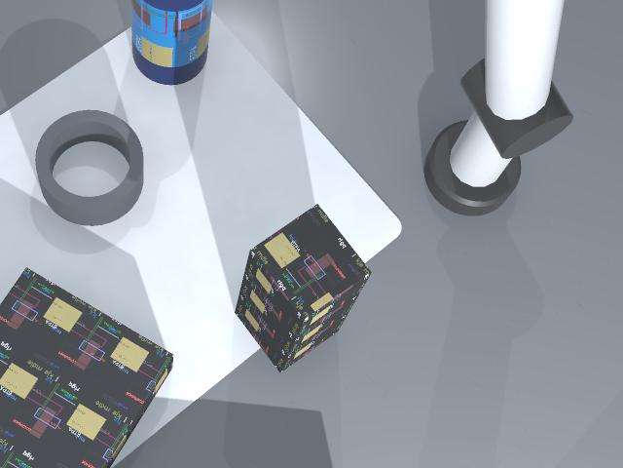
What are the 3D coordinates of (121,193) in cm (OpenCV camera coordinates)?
(-17.7, -3.8, 114.8)

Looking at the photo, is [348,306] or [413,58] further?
[413,58]

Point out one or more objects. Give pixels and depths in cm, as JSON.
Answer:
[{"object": "box", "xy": [299, 287], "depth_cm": 98.8}]

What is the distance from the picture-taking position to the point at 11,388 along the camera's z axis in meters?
1.069

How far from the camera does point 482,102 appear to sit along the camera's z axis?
1.073 meters

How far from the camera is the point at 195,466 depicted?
1125 millimetres

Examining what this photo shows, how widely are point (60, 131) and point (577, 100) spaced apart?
1.753ft

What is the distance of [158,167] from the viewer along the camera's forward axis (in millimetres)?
1212

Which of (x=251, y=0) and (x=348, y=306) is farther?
(x=251, y=0)

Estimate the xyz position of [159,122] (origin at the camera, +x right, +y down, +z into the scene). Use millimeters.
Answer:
(-151, -111, 1228)

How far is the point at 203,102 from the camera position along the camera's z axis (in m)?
1.241

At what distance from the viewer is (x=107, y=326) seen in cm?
109.7

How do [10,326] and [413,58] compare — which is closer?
[10,326]

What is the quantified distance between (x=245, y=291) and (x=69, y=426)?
191 millimetres

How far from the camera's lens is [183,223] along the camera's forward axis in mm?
1197

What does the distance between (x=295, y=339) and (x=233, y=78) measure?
1.094 ft

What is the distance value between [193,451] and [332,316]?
19.0 cm

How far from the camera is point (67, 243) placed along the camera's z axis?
1176 millimetres
